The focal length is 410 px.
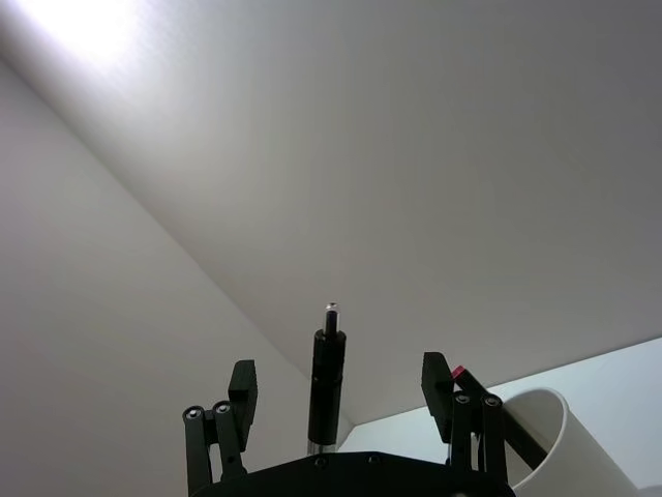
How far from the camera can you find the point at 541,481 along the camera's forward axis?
22.3cm

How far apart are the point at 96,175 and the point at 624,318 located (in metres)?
0.921

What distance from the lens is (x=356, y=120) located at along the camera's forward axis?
1.524 ft

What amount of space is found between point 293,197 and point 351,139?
0.493 feet

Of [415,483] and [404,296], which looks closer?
[415,483]

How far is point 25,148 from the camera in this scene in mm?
789

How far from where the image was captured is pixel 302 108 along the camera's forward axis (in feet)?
1.642

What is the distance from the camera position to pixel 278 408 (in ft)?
2.762

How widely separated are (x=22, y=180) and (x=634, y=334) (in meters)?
0.977

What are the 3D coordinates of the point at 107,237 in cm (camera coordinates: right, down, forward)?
(-43.7, -2.3, 80.5)

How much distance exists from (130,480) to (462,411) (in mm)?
695

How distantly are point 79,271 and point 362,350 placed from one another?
0.541 meters

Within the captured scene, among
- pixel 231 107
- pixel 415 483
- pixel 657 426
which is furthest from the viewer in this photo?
pixel 231 107

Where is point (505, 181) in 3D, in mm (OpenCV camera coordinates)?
(174, -66, 397)

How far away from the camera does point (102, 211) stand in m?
0.821

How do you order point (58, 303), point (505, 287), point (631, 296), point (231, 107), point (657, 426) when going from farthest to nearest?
1. point (58, 303)
2. point (231, 107)
3. point (505, 287)
4. point (631, 296)
5. point (657, 426)

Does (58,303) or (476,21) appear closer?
(476,21)

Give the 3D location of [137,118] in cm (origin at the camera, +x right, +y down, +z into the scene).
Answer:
(-33.9, -23.3, 72.3)

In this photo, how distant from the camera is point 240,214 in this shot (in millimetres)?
701

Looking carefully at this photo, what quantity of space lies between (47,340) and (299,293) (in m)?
0.421

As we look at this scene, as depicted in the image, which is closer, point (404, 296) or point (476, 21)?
point (476, 21)

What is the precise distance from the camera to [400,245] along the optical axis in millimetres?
530

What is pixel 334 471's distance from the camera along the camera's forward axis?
106 millimetres
